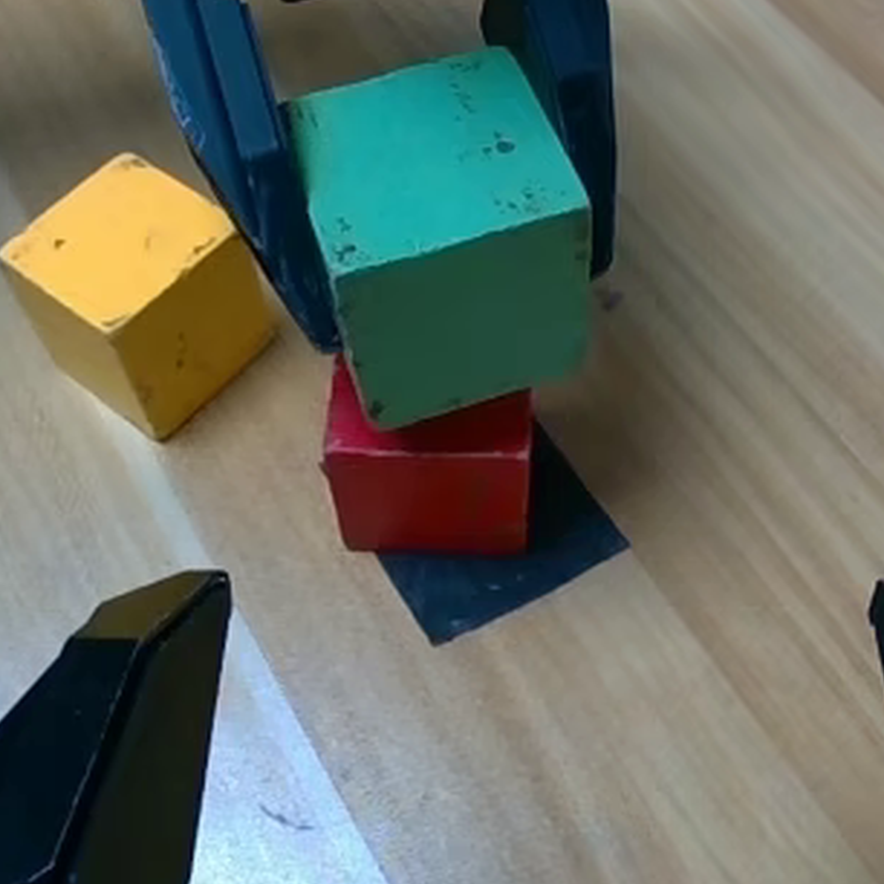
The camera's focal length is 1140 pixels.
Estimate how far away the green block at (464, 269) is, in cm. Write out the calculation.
True span: about 5.9 cm
Endpoints: (414, 67), (496, 398)
Span in pixels = sqrt((496 - 414)^2 + (398 - 67)^2) = 341 px
Distance = focal length * true span / span in pixels = 1140 * 5.9 / 341 = 19.7 cm
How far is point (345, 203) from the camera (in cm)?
18.2
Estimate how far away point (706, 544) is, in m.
0.244
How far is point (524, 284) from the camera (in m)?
0.187
